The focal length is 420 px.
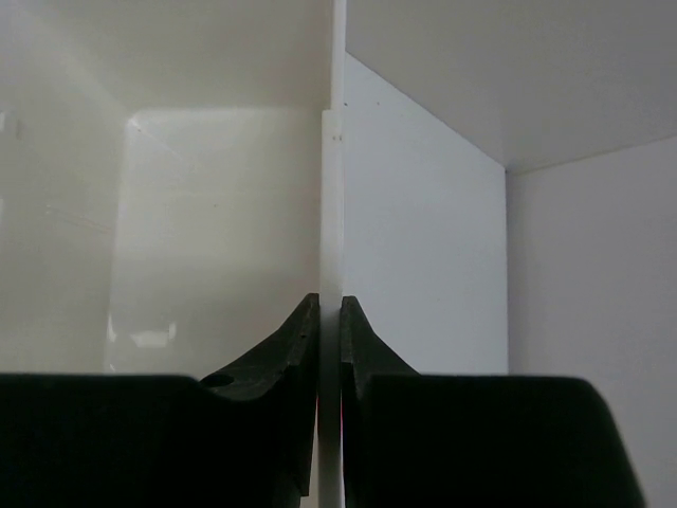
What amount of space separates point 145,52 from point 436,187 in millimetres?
324

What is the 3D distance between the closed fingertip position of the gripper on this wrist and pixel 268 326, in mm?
83

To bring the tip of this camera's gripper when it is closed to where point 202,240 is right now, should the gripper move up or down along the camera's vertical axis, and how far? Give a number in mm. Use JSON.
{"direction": "up", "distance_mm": 25}

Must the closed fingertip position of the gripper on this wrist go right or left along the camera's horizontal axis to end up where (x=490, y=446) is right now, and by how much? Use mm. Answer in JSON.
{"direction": "right", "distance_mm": 16}

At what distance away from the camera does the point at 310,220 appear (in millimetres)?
229

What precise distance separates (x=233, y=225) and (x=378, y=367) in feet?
0.548

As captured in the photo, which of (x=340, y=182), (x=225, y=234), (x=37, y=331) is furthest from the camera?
(x=225, y=234)

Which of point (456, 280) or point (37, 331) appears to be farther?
point (456, 280)

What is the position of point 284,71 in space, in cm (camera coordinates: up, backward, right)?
(9.3, -21.5, -3.3)

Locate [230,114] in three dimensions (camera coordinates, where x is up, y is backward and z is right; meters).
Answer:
(0.080, -0.242, -0.069)

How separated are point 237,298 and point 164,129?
0.110 metres

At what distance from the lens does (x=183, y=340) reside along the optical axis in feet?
0.723

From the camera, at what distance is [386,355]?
0.296 feet

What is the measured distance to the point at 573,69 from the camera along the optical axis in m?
0.374

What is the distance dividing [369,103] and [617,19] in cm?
20.7

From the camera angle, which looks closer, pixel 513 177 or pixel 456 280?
pixel 456 280

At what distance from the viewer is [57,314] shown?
0.195 m

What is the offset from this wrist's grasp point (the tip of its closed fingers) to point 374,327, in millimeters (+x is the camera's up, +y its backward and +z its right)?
(-48, -215, 29)

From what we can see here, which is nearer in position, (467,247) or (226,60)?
(226,60)

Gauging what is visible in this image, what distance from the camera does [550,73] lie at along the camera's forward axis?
384 mm

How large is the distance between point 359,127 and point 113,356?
0.893 ft

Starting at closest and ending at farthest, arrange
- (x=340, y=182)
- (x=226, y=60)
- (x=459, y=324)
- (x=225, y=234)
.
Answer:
(x=340, y=182)
(x=226, y=60)
(x=225, y=234)
(x=459, y=324)

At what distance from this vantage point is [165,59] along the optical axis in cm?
20.9

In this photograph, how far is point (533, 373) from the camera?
1.731ft

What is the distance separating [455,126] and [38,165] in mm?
421

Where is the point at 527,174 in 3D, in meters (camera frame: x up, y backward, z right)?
(0.111, -0.595, 0.258)

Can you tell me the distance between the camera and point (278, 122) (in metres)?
0.240
